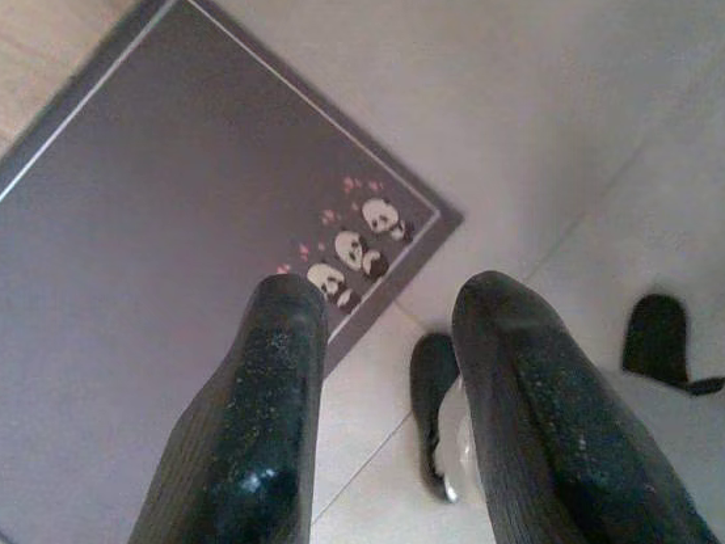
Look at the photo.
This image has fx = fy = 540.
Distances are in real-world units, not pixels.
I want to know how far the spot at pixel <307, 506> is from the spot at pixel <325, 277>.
approx. 22.1 inches
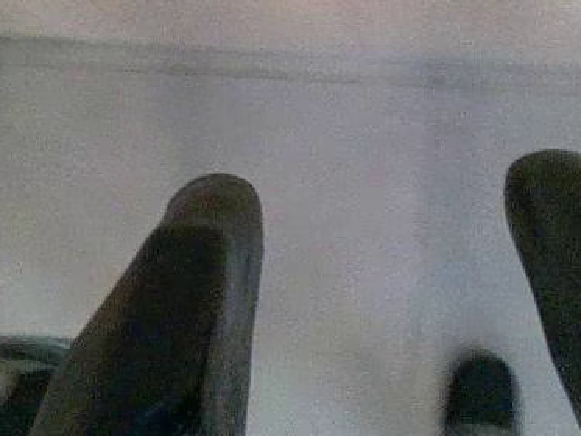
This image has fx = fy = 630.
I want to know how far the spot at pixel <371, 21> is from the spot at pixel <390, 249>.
approx. 9.8 inches
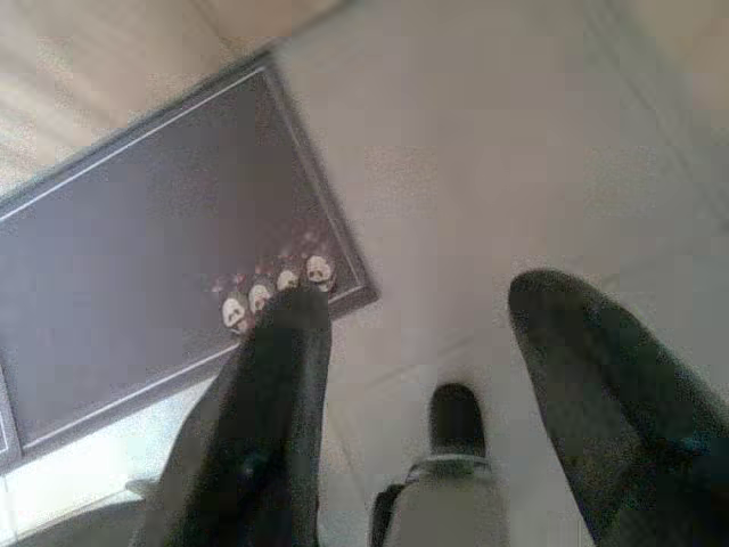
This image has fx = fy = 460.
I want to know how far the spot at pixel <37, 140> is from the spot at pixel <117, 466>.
approx. 21.9 inches
